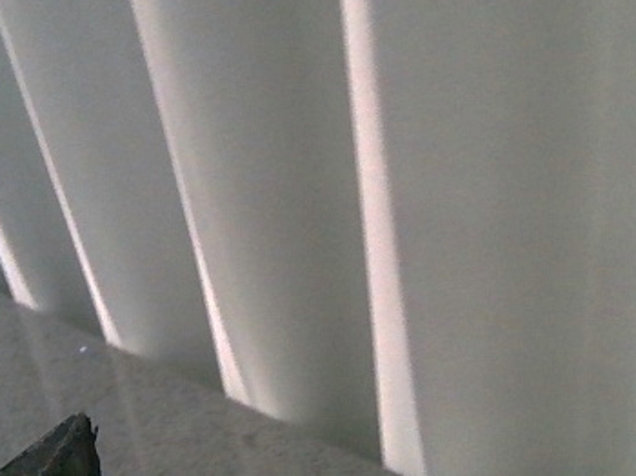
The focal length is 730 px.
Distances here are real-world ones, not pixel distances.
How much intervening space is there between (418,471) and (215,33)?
273 mm

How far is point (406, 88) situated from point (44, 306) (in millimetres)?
473

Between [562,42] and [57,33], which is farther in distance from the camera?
[57,33]

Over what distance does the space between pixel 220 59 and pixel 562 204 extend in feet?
0.628

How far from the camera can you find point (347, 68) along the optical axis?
0.322 metres

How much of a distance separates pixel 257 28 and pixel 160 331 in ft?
0.901

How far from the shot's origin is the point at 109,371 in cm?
57.1

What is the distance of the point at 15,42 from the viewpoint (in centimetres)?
48.0

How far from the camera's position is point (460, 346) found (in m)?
0.376

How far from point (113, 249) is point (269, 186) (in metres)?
0.171

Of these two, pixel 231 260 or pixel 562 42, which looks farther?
pixel 231 260

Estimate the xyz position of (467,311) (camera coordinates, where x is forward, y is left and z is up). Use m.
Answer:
(0.368, -0.077, -0.038)

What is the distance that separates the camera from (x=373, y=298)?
37.6 cm

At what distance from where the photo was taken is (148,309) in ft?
1.839

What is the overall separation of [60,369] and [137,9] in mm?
315

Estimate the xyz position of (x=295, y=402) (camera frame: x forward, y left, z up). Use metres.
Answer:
(0.503, 0.016, -0.115)

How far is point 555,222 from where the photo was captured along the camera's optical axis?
1.145 feet

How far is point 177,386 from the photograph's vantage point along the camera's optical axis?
1.794 ft

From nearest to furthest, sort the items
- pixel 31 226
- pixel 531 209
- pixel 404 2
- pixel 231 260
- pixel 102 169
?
pixel 404 2 < pixel 531 209 < pixel 231 260 < pixel 102 169 < pixel 31 226

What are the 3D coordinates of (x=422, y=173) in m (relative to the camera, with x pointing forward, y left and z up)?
(0.335, -0.048, 0.029)

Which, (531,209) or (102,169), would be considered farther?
(102,169)

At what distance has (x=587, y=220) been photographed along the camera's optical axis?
1.147ft

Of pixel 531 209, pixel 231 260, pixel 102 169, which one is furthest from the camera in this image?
pixel 102 169
